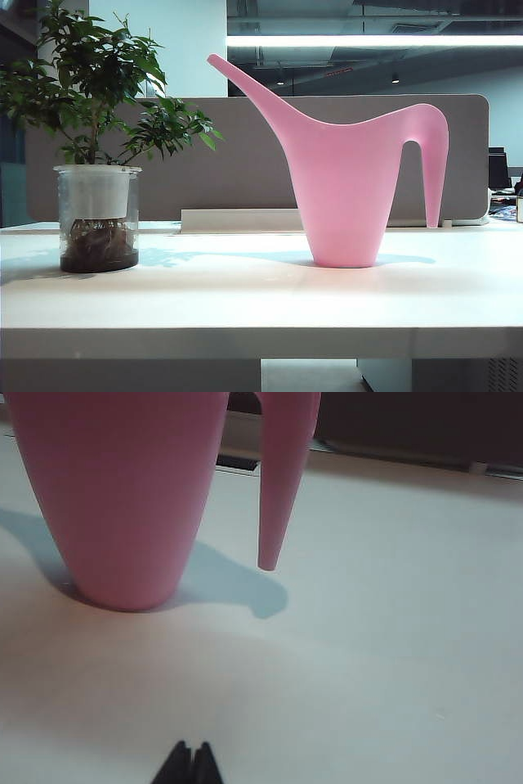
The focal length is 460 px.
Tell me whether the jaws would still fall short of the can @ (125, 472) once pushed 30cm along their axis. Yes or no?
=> No.
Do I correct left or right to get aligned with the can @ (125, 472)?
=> left
